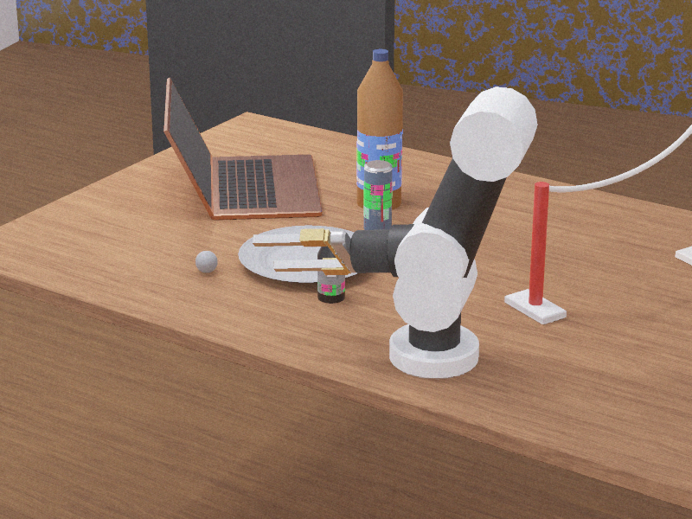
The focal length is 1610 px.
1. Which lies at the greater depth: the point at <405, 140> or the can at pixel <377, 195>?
the point at <405, 140>
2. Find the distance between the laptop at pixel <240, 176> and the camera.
about 3.28 metres
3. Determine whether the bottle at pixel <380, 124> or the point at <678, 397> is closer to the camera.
the point at <678, 397>
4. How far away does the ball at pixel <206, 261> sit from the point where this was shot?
about 2.86 metres
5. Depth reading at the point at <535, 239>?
about 2.68 metres
